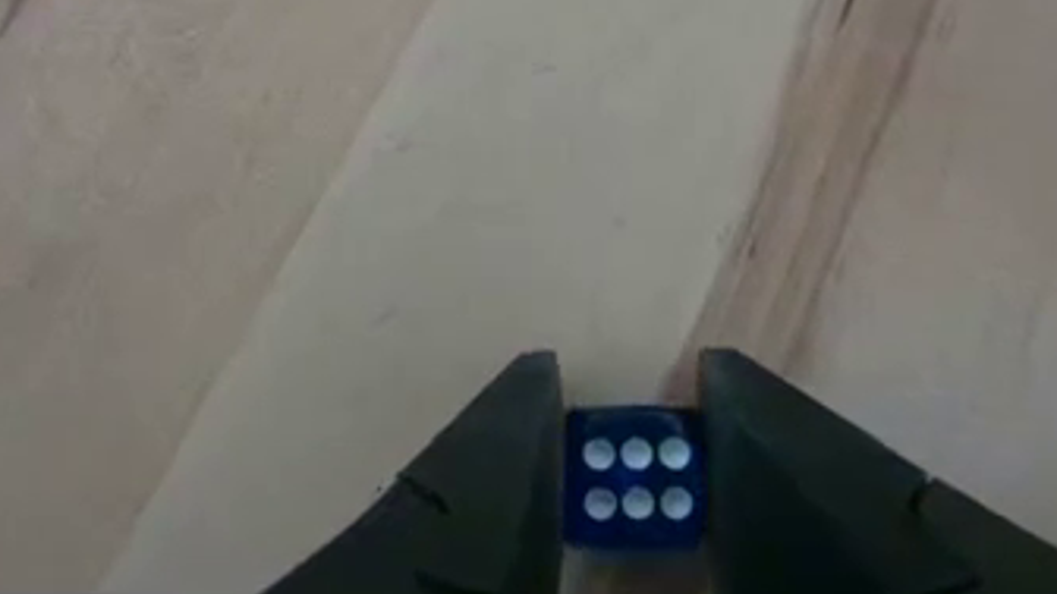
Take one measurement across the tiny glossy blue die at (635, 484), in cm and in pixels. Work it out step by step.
Physical size: about 1.4 cm
Opposite edges: (635, 407), (635, 551)
Size in pixels = 551 - 407 = 144 px
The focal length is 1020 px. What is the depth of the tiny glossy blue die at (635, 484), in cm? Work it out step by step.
Depth = focal length * physical size / size in pixels = 1020 * 1.4 / 144 = 9.9 cm
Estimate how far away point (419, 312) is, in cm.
11.3
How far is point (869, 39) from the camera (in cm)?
12.1
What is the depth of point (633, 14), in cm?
12.1
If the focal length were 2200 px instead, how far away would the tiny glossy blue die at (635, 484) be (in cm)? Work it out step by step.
Depth = focal length * physical size / size in pixels = 2200 * 1.4 / 144 = 21.4 cm
